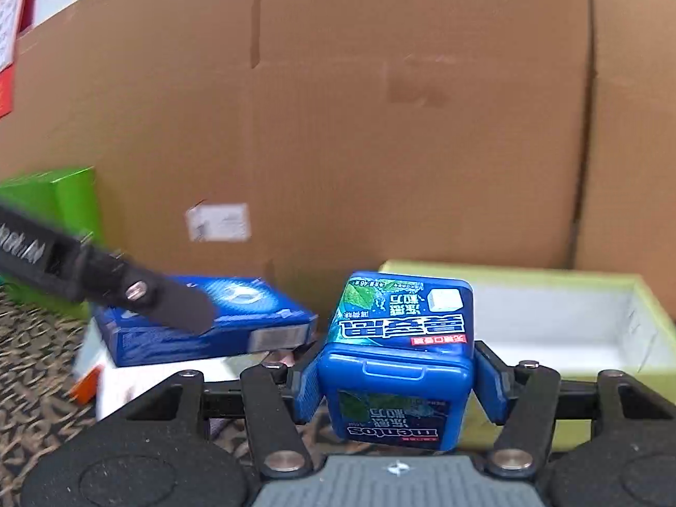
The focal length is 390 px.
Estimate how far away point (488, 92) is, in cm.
34.2
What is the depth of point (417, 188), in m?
0.385
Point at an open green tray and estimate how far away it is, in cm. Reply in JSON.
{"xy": [667, 345], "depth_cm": 26.7}
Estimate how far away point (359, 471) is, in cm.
5.5
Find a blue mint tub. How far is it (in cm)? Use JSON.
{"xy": [400, 355], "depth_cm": 10.9}
